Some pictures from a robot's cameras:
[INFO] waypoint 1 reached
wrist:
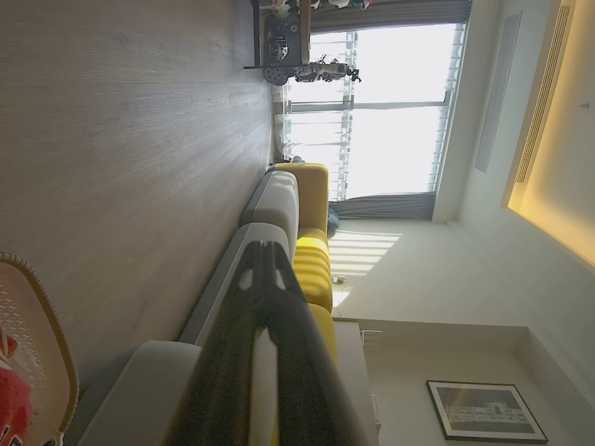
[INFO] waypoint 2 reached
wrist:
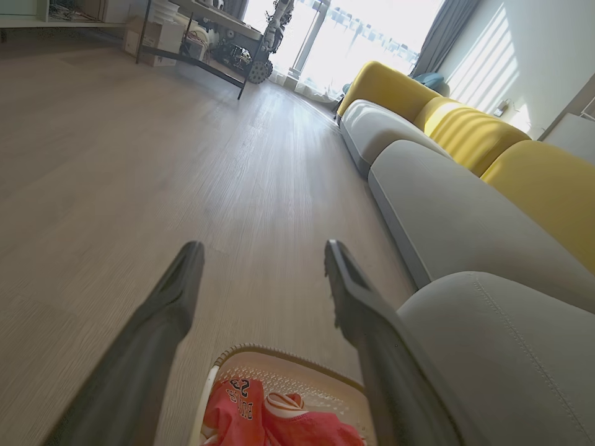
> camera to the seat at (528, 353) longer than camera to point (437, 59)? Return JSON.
{"result": false}
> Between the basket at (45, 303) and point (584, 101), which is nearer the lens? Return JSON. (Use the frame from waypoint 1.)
{"result": "basket at (45, 303)"}
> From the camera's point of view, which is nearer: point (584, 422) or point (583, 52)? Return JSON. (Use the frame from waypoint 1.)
{"result": "point (584, 422)"}
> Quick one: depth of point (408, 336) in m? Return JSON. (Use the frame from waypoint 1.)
{"result_m": 2.70}
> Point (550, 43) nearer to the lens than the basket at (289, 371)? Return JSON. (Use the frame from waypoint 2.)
{"result": false}
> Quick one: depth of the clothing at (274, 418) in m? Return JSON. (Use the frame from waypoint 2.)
{"result_m": 0.45}
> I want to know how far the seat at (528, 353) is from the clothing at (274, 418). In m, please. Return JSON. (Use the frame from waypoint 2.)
{"result_m": 0.41}
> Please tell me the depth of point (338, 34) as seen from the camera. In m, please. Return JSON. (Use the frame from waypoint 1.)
{"result_m": 3.59}
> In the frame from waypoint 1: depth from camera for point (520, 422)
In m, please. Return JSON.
{"result_m": 2.27}
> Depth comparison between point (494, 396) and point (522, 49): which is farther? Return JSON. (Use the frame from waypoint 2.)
{"result": "point (522, 49)"}
